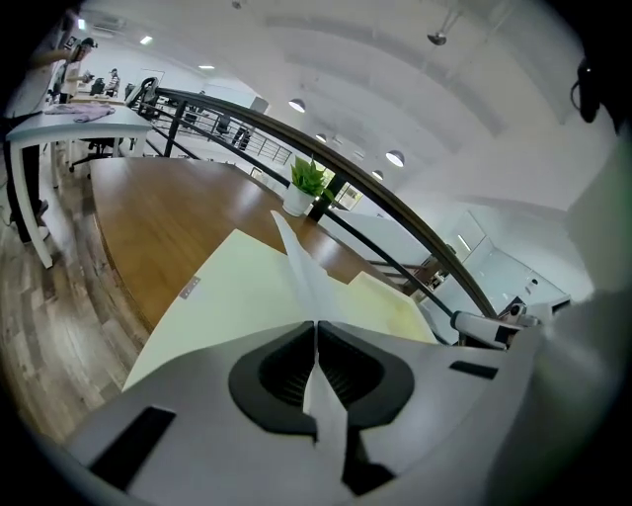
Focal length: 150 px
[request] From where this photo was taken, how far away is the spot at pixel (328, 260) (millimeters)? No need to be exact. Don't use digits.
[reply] four hundred thirty-three millimetres
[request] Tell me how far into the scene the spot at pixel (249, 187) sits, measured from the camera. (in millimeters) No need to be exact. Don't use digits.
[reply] five hundred fourteen millimetres
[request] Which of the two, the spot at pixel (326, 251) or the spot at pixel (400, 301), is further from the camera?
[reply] the spot at pixel (326, 251)
